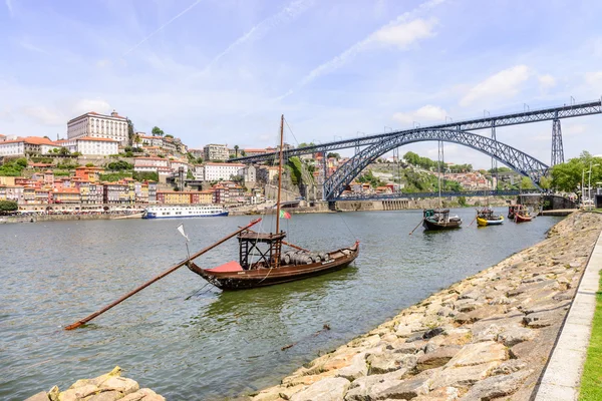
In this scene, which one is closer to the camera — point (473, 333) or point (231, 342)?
point (473, 333)

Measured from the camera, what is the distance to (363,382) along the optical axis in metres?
6.16

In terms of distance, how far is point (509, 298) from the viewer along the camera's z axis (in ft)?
31.3

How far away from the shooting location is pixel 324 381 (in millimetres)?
6609

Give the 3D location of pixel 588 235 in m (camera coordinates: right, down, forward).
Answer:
(13.56, 1.63, 20.11)

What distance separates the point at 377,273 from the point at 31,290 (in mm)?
15176

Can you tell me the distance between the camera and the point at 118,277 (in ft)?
67.5

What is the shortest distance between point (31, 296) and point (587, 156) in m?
72.8

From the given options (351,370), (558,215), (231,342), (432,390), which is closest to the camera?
(432,390)

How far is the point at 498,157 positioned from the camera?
71562mm

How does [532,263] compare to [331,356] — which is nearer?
[331,356]

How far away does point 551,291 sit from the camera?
28.7 feet

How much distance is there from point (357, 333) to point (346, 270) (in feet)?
32.6

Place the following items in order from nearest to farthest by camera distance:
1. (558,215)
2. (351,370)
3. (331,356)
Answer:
(351,370) → (331,356) → (558,215)

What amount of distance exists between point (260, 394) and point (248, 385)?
0.94m

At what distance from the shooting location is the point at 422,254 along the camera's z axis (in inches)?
1054

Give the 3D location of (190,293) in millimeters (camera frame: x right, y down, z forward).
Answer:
(-4320, 3616, 16609)

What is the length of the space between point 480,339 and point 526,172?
72.8 m

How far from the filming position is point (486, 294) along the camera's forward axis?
11031 millimetres

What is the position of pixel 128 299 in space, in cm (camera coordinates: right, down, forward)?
(-635, 365, 1574)

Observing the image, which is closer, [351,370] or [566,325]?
[566,325]

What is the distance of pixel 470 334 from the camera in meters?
7.08

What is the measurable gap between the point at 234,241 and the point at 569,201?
159ft
